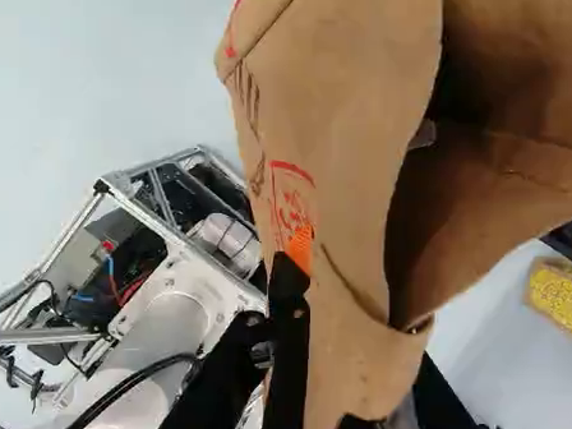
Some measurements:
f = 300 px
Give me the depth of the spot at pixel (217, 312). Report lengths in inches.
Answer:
The spot at pixel (217, 312) sits about 24.7 in away.
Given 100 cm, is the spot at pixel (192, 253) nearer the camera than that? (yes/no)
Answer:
yes
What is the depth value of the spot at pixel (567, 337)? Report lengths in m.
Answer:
It's about 1.291 m away.
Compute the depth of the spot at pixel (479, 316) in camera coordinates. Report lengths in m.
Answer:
That's 1.271 m.
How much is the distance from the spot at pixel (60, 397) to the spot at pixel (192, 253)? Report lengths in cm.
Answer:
Best guess: 50.6 cm.
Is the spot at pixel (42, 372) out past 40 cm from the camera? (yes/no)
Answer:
yes
